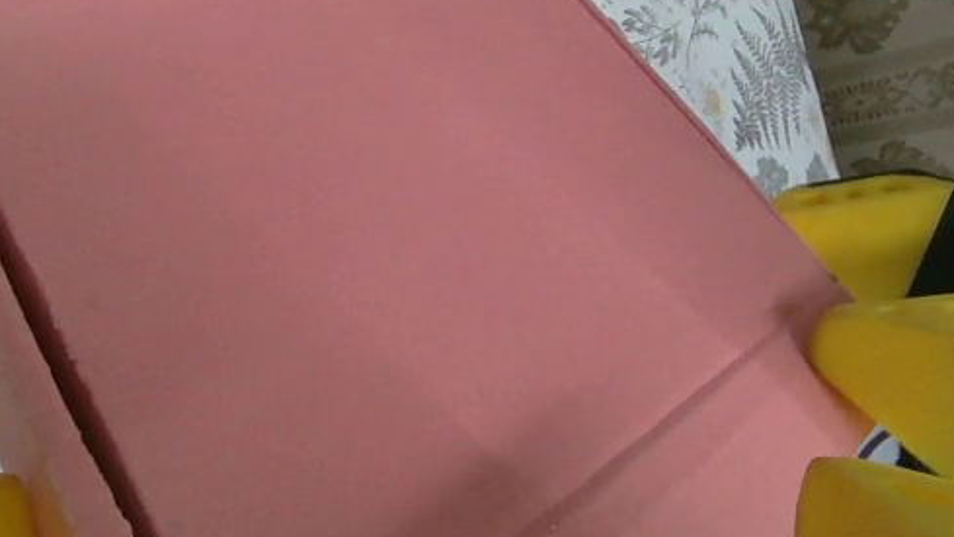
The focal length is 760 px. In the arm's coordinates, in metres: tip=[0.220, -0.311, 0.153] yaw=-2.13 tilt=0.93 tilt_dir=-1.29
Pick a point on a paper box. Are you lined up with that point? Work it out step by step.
Paper box: pixel (354, 262)
Going straight down, the gripper lands at: (381, 497)
Error right in the image ≈ 0.008 m (as if seen from straight overhead; perspective puts the point's pixel left of the landing spot)
Error up in the image ≈ 0.034 m
Image right, in the arm's axes = (cos(yaw), sin(yaw)) = (cos(-2.13), sin(-2.13)) = (-0.531, -0.848)
Image up, in the arm's axes = (-sin(yaw), cos(yaw)) = (0.848, -0.531)
Move = error right · image right + error up · image up = 0.008 · (-0.531, -0.848) + 0.034 · (0.848, -0.531) = (0.025, -0.025) m
Target = tip + move = (0.220, -0.311) + (0.025, -0.025) = (0.245, -0.336) m
Distance to move = √(0.025² + (-0.025)²) = 0.035 m
Lined up (within 0.02 m)? 0.035 ≥ 0.02, so no
